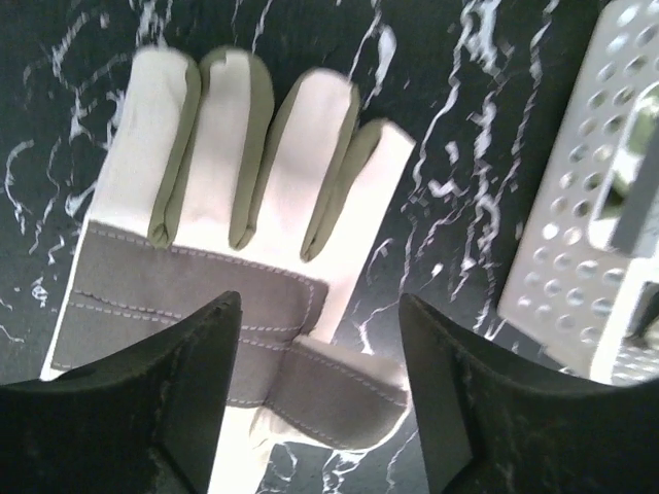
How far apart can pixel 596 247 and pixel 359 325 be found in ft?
0.42

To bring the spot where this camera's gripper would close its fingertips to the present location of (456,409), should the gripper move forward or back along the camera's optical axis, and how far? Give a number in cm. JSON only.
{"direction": "back", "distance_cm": 6.1}

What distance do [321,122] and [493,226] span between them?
0.412 ft

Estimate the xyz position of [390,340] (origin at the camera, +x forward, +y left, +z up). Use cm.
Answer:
(24.2, -4.1, -5.4)

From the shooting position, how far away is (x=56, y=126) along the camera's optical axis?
0.17 metres

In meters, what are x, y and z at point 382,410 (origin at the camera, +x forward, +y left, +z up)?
(0.177, -0.027, -0.070)

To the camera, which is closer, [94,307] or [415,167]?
[94,307]

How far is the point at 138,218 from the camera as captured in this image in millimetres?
180

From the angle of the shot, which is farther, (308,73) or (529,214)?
(529,214)

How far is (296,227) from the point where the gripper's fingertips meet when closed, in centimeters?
6.1

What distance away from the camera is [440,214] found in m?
0.23

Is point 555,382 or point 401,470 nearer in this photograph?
point 555,382

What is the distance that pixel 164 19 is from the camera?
0.572 ft

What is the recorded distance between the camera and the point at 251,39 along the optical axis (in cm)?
18.6

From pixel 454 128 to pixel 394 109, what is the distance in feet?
0.12

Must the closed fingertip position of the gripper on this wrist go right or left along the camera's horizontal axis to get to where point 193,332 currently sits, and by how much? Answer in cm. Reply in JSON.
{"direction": "left", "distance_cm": 3.2}

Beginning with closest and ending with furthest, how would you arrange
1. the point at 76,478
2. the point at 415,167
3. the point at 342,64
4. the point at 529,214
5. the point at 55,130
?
the point at 76,478, the point at 55,130, the point at 342,64, the point at 415,167, the point at 529,214

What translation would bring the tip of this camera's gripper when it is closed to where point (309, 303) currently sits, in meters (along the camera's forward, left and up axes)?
(0.067, 0.006, -0.009)

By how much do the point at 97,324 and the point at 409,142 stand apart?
175 millimetres

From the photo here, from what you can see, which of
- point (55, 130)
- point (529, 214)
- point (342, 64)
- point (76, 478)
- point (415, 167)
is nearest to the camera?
point (76, 478)

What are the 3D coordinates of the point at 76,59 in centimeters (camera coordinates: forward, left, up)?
(16.9, 10.4, 8.1)

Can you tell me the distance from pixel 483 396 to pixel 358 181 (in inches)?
5.66

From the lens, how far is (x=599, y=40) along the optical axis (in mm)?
223

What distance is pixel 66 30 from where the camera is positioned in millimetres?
166

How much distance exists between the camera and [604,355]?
0.576 feet

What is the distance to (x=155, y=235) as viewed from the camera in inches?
7.24

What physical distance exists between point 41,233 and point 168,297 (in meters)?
0.06
